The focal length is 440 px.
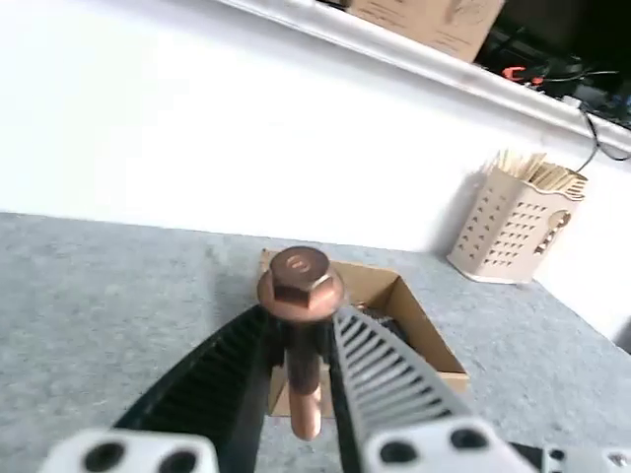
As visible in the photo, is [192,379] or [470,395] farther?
[470,395]

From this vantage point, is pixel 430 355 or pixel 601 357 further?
pixel 601 357

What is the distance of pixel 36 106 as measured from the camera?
40.9 centimetres

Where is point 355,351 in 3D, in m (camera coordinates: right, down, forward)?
(0.009, 0.024, 0.094)

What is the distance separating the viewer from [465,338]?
0.512m

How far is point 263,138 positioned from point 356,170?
138 mm

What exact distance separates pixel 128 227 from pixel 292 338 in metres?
0.426

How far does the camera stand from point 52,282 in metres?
0.373

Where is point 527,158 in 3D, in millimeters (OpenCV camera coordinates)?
(334, -124, 701)

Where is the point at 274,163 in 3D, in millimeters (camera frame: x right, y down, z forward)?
(-48, -88, 532)

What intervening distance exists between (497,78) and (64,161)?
51.4cm

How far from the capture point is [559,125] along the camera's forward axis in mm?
680

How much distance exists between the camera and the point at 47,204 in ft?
1.484

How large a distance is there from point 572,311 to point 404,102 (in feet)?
1.385

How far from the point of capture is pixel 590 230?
0.832m

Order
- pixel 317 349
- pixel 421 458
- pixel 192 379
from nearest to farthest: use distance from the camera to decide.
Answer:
1. pixel 421 458
2. pixel 192 379
3. pixel 317 349

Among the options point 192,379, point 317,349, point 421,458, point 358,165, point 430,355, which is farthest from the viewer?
point 358,165

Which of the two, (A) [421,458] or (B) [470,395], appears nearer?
(A) [421,458]

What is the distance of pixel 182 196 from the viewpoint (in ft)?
1.659

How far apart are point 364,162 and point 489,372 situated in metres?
0.292

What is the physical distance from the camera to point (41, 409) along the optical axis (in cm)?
27.0

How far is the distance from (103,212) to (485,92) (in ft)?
1.605

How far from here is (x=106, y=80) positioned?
1.383 feet
